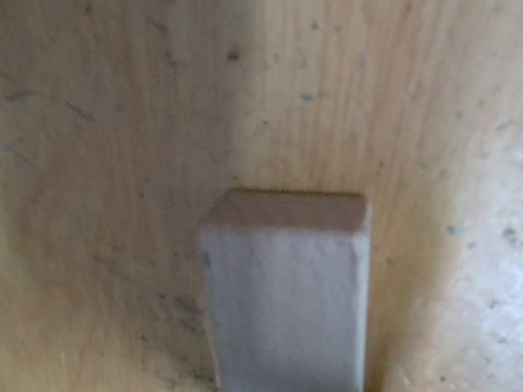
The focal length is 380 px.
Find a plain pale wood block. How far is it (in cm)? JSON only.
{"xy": [286, 247], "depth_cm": 6.2}
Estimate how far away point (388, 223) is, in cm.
7.0
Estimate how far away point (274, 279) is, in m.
0.06
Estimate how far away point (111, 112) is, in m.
0.07
